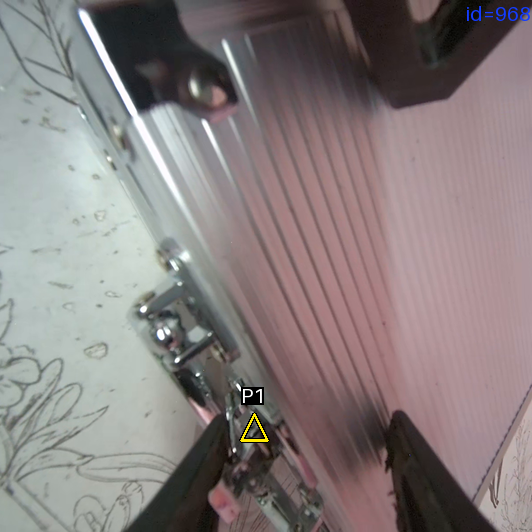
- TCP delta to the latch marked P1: left by 1.7 cm; up by 0.6 cm; back by 0.3 cm
